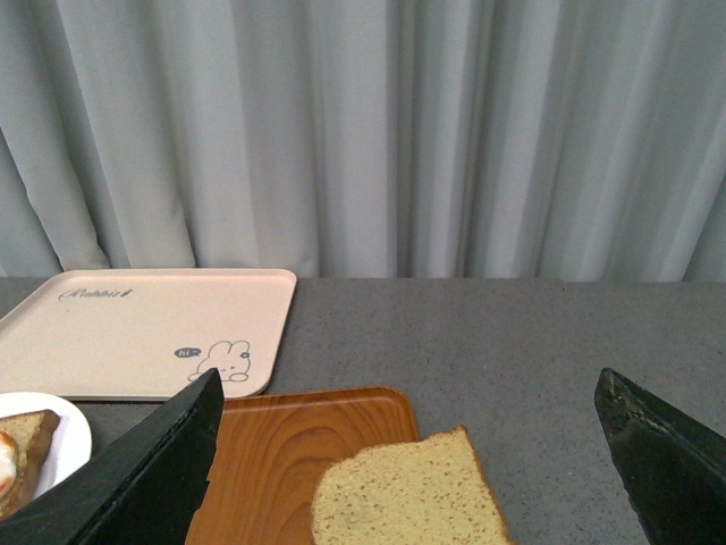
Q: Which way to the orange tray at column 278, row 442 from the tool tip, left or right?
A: left
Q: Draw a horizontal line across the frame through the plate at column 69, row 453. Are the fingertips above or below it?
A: above
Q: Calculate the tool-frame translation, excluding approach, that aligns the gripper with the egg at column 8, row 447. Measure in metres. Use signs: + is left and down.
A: (0.304, 0.239)
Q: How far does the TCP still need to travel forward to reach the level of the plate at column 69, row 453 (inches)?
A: 7.5
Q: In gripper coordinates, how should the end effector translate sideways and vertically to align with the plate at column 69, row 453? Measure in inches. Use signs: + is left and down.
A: (10.7, 10.5)
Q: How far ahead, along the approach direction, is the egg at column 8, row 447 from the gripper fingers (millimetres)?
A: 174
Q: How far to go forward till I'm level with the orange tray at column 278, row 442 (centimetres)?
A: 22.0
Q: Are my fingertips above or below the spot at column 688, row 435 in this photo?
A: above
